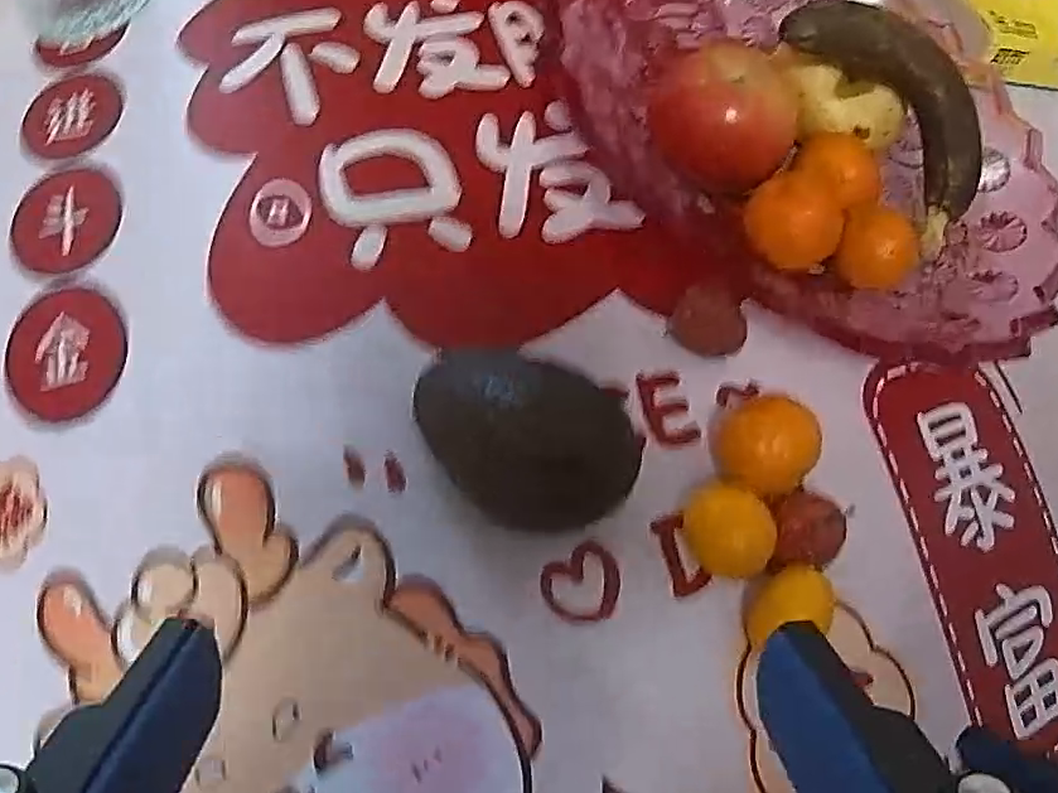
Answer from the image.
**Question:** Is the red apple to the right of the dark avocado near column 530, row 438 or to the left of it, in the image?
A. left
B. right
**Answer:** B

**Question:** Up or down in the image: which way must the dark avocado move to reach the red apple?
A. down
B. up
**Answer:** B

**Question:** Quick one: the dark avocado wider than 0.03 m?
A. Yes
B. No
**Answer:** A

